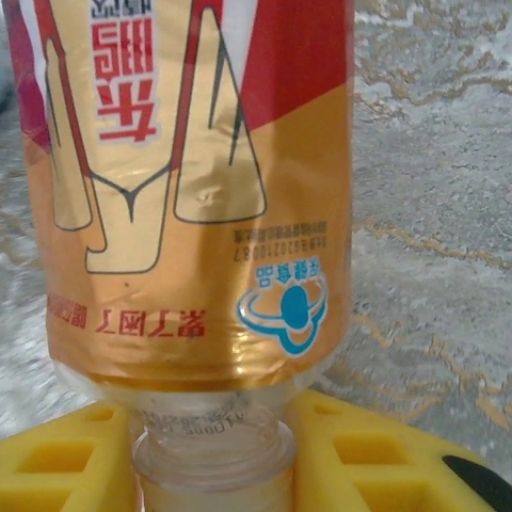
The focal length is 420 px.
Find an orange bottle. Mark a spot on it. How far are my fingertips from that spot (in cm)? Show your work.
Where the fingertips would meet: pixel (213, 414), depth ≈ 9.3 cm
Orange bottle: pixel (196, 192), depth ≈ 6.4 cm
Ahead = object depth - fingertip depth = 6.4 - 9.3 = -2.9 cm
Right of the fingertips ≈ -0.3 cm
Down from the fingertips ≈ -4.5 cm
Straight-line distance = sqrt(ahead^2 + right^2 + down^2) = sqrt((-2.9)^2 + (-0.3)^2 + (-4.5)^2) = 5.4 cm
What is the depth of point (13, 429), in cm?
13.3
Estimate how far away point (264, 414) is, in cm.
7.3
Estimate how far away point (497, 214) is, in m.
0.119
